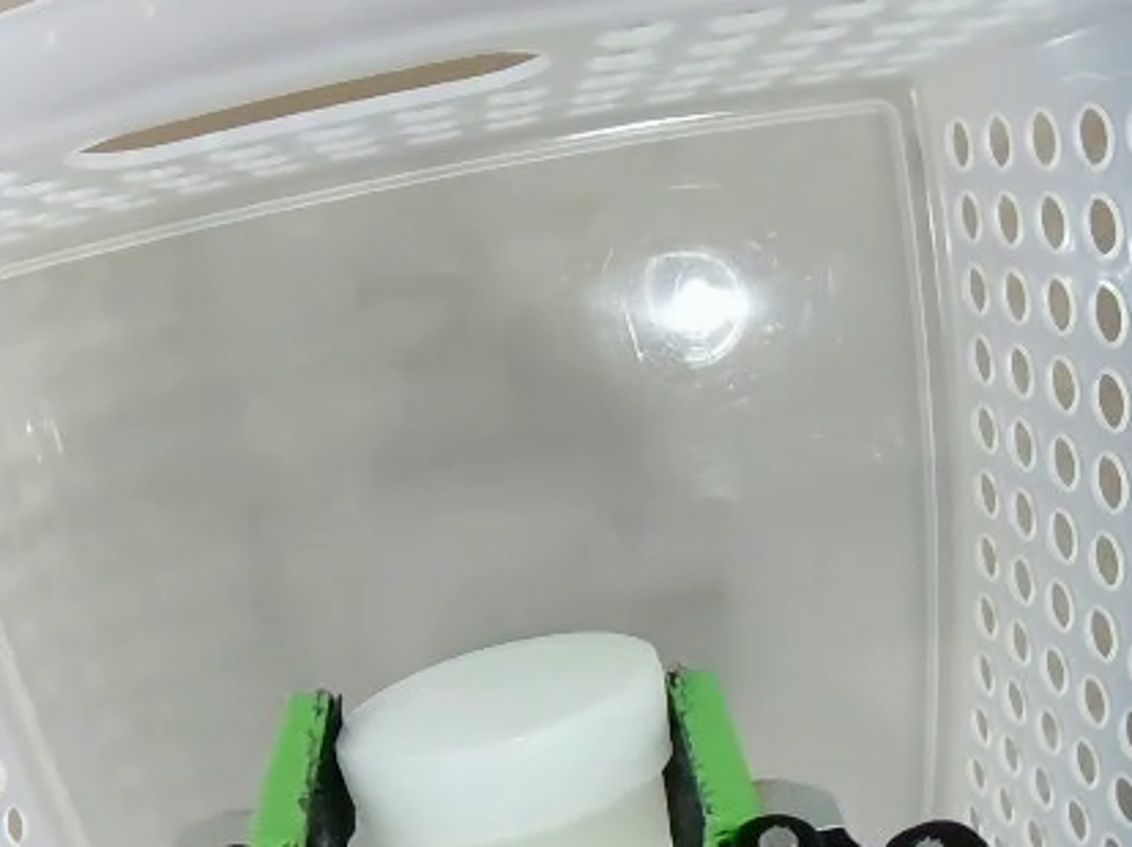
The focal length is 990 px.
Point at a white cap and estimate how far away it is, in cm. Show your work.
Pixel: (520, 739)
Opposite edges: (350, 787), (665, 697)
Size in the image = √((665 − 350)² + (787 − 697)²) = 328 px
Actual size ≈ 4.6 cm
Distance from the camera = focal length × actual size ÷ size in the image = 990 × 4.6 ÷ 328 = 13.9 cm
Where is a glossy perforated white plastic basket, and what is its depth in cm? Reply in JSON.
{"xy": [745, 288], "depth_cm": 16.0}
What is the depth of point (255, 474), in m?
0.17
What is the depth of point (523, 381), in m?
0.16
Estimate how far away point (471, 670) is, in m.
0.14
